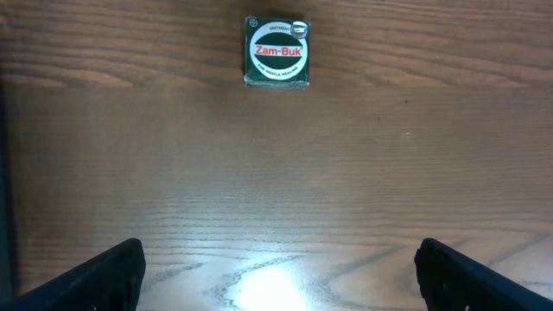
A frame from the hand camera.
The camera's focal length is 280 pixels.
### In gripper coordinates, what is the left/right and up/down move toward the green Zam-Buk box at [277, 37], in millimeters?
Left: 1 mm, up: 56 mm.

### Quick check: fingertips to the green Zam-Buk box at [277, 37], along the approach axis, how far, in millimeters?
222 mm.

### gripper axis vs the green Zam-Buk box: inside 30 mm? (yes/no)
No.

